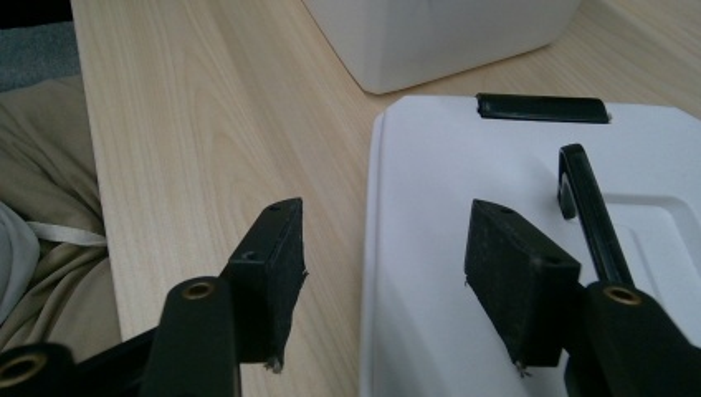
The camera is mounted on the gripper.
Depth to the black handle at x=587, y=205, please. Tell me briefly.
It's about 9.9 centimetres away.

Which is farther away in this picture, the spot at pixel x=309, y=128 or the black latch at x=539, y=108? Tell me briefly.
That's the spot at pixel x=309, y=128.

Order the spot at pixel x=435, y=371 and the spot at pixel x=513, y=222 by distance to the camera: which is closest? Tell me briefly.
It's the spot at pixel x=513, y=222.

From this vantage point, how far off is the spot at pixel x=448, y=379? Tell me briefly.
Around 12.7 centimetres.

What distance separates the spot at pixel x=61, y=85 from the camera? Tell me briefly.
Its depth is about 32.6 centimetres.

So how far is the black latch at x=539, y=108 from the black handle at x=587, y=205? Tell me briefly.
10.9 centimetres or so.

What's the distance from my viewpoint to the spot at pixel x=389, y=133? Tell me briefly.
18.4 centimetres.

Q: distance between the spot at pixel x=448, y=379 and the spot at pixel x=513, y=222? Tell me briefly.
Just about 7.1 centimetres.

